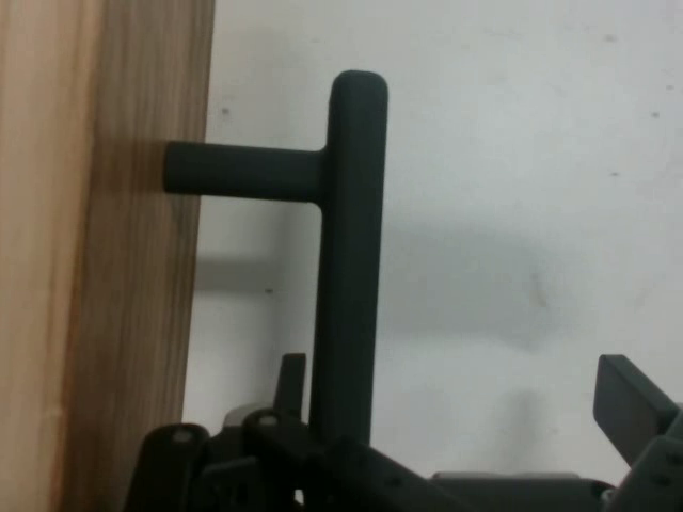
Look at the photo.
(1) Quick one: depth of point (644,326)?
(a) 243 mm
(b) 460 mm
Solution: a
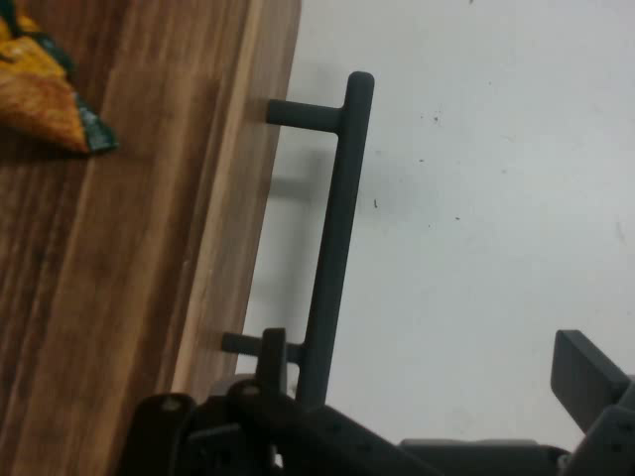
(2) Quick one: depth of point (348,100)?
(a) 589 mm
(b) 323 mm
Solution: b
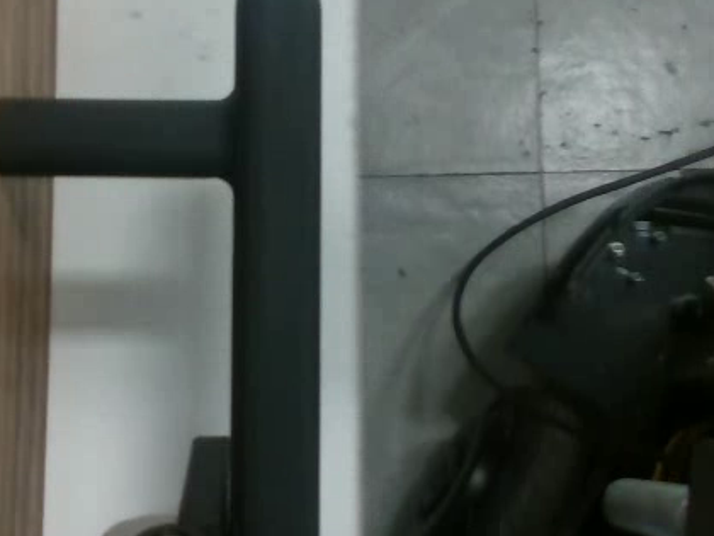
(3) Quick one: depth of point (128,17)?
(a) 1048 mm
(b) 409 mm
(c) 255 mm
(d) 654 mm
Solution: c
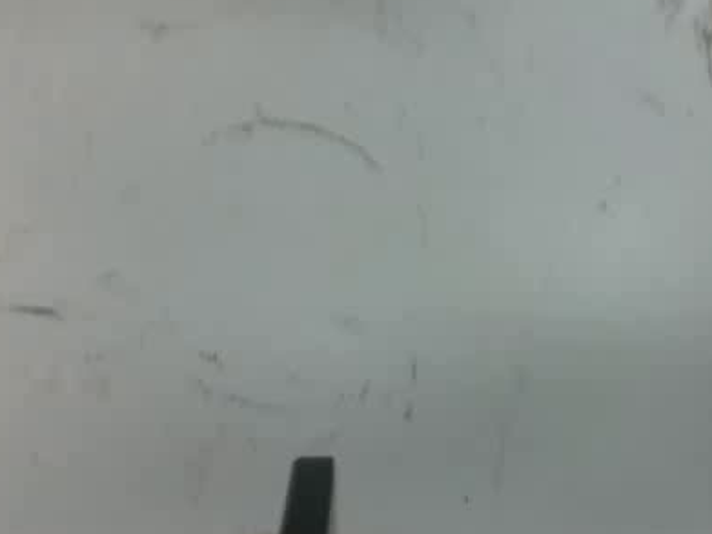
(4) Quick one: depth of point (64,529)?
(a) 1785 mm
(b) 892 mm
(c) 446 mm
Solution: c
